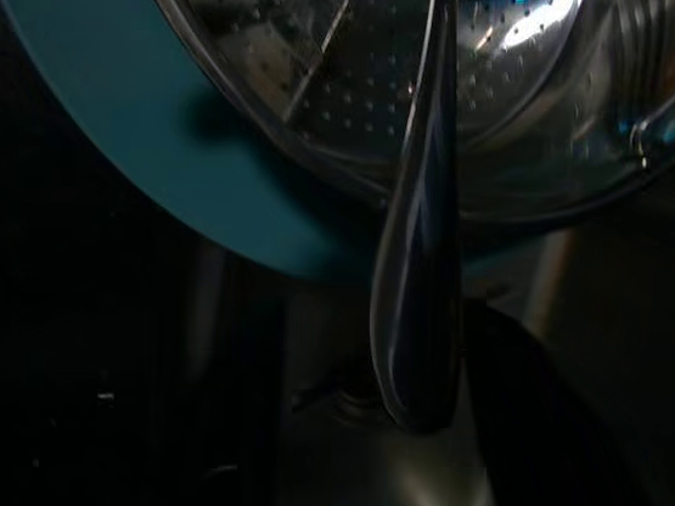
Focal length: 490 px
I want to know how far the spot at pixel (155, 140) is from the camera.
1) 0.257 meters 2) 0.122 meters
2
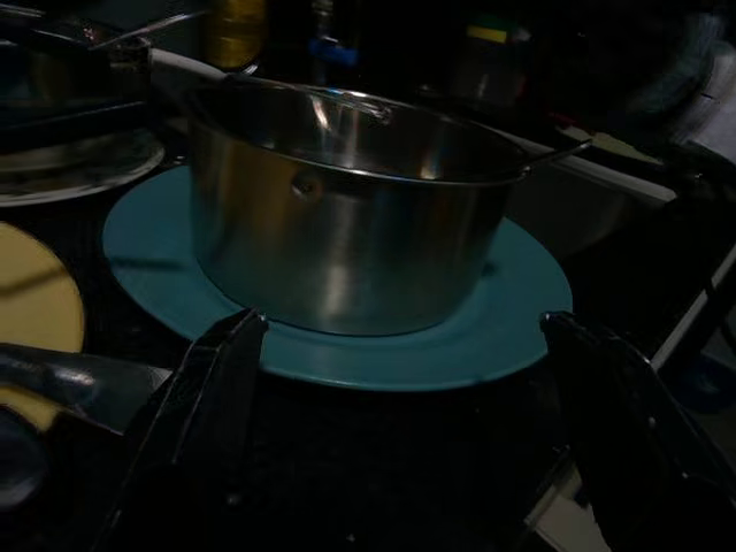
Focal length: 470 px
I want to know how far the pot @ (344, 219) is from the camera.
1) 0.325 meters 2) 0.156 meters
2
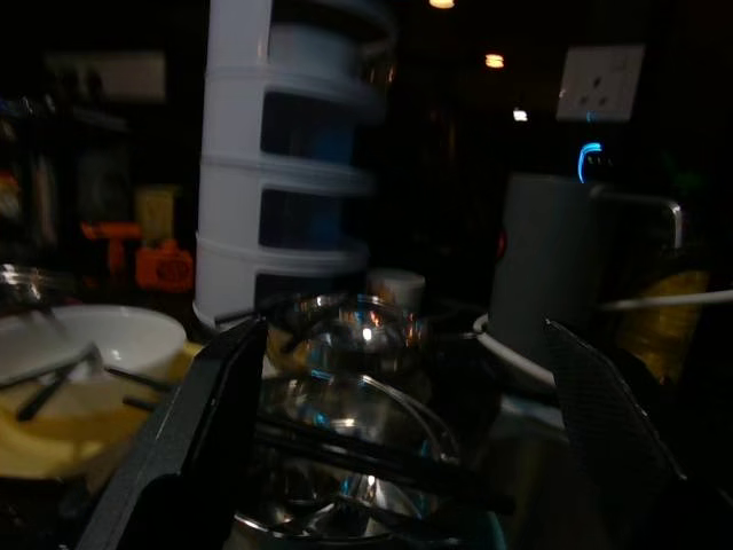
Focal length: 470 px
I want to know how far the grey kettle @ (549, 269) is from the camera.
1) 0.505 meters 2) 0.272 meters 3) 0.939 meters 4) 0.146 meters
1
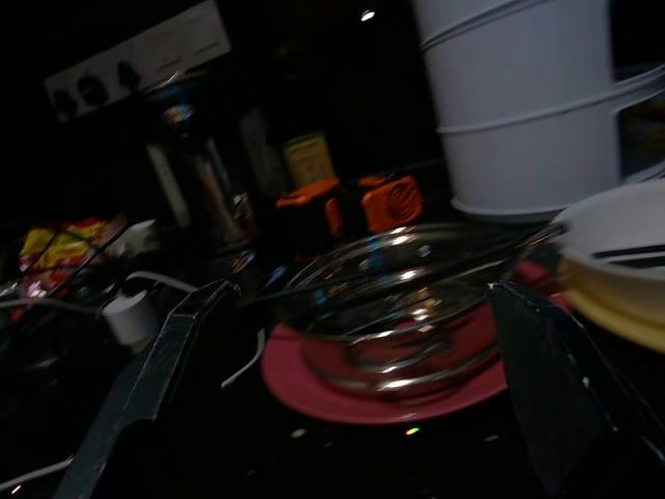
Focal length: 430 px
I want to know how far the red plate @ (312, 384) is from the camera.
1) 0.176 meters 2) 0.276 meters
2
